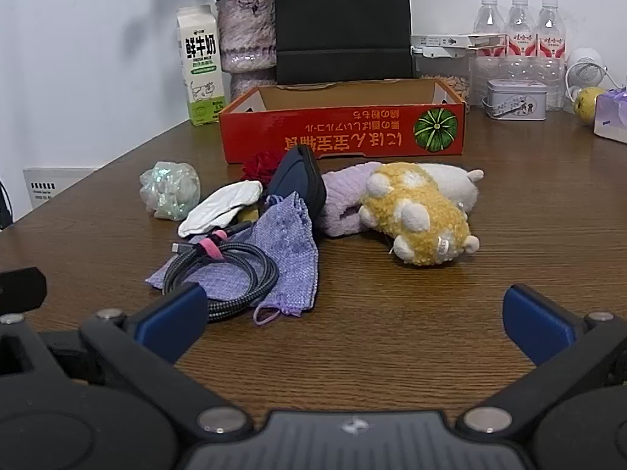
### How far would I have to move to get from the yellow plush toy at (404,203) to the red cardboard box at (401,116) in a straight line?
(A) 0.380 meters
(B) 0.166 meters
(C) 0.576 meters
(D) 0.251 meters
D

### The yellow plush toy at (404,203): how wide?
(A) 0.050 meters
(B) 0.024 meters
A

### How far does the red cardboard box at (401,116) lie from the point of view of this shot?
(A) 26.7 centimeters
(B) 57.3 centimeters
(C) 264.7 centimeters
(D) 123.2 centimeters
B

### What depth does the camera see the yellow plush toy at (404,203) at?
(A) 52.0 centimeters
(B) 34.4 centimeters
B

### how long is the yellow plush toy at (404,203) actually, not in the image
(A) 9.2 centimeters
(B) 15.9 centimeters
A

